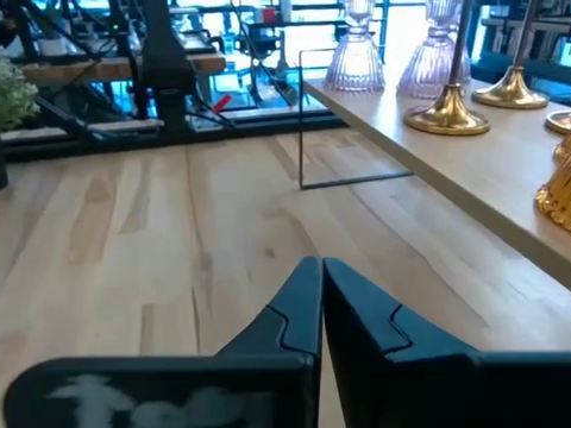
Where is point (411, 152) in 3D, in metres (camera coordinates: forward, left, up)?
(0.256, -0.084, 0.041)

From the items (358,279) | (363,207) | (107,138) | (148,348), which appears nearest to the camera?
(358,279)

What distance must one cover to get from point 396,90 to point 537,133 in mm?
158

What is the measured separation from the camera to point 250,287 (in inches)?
14.35

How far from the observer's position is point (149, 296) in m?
0.355

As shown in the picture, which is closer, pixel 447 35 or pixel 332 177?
pixel 447 35

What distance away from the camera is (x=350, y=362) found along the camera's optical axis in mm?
79

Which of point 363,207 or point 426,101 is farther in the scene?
point 363,207

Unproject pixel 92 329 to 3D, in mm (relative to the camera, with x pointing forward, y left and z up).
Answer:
(322, 160, -96)

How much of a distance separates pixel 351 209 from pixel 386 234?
66mm

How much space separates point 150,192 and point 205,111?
0.263 meters

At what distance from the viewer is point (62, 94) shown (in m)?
1.576

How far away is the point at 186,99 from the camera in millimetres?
692

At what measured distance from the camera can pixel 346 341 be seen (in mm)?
81

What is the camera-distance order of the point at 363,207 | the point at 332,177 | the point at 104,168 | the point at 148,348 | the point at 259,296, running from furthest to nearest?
the point at 104,168
the point at 332,177
the point at 363,207
the point at 259,296
the point at 148,348

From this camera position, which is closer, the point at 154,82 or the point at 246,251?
the point at 246,251

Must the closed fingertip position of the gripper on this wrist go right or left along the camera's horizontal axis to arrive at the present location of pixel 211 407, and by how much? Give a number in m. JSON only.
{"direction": "left", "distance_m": 0.019}

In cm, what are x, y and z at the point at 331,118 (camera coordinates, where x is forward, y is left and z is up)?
(76.5, -9.1, 19.0)

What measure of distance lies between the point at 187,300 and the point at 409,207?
29.3cm

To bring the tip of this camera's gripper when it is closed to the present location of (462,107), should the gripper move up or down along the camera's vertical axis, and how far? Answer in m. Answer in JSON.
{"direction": "up", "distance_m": 0.100}

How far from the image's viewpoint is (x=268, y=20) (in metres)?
4.302

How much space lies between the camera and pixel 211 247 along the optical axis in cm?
42.1

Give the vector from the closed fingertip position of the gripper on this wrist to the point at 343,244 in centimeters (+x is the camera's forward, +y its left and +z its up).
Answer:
(31.2, -5.0, -1.5)

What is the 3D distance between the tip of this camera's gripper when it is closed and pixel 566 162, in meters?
0.148

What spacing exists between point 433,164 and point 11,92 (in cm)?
53.0

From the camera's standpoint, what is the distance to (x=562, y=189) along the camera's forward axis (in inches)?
6.95

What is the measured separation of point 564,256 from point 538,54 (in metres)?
3.908
